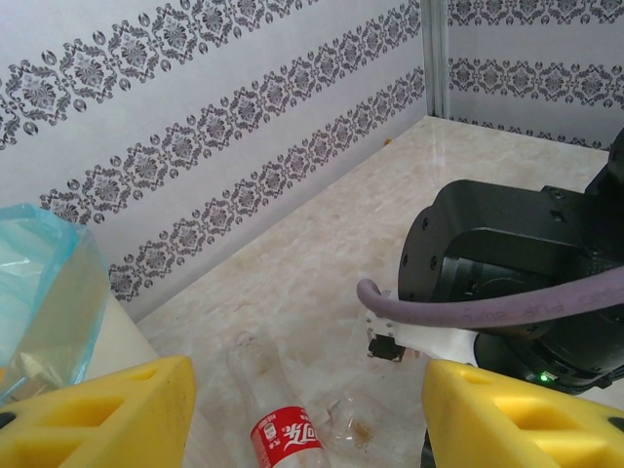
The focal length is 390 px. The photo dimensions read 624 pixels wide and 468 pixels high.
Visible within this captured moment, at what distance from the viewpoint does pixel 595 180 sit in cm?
18.9

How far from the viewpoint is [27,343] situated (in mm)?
162

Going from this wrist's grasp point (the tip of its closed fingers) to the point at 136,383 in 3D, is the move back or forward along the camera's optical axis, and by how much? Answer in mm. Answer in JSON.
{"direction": "back", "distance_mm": 18}

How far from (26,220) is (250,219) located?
42.7 centimetres

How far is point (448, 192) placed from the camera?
0.565 ft

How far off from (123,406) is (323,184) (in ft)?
2.354

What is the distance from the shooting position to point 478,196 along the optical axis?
0.540 ft

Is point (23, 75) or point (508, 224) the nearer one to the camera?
point (508, 224)

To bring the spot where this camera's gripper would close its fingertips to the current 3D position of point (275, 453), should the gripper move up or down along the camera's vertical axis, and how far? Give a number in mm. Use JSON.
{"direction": "down", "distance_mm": 161}

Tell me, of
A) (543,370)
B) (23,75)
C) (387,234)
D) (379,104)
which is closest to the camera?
(543,370)

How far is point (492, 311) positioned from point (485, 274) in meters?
0.036

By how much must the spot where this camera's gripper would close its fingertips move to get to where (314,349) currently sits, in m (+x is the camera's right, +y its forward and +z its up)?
(0.011, 0.392, -0.108)

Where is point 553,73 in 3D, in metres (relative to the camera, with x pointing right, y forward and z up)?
(0.443, 0.678, 0.293)

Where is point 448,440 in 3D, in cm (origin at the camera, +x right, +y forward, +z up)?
(3.0, 7.9, -4.2)

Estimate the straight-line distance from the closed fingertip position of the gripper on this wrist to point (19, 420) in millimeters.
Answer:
57

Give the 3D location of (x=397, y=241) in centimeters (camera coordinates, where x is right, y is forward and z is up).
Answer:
(14.1, 59.1, -0.6)

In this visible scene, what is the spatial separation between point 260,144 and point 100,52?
0.264m

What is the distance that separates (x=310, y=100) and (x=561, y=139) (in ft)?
1.619

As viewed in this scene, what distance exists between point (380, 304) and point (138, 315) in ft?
1.765

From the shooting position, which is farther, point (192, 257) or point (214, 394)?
point (192, 257)

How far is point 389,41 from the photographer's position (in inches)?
29.13

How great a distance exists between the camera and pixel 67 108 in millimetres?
451

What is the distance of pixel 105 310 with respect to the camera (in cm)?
21.6

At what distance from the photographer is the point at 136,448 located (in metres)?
0.064

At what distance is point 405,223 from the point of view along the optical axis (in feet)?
2.020

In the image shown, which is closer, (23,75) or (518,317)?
(518,317)

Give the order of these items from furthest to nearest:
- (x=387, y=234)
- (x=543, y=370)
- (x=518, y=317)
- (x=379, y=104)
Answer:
1. (x=379, y=104)
2. (x=387, y=234)
3. (x=543, y=370)
4. (x=518, y=317)
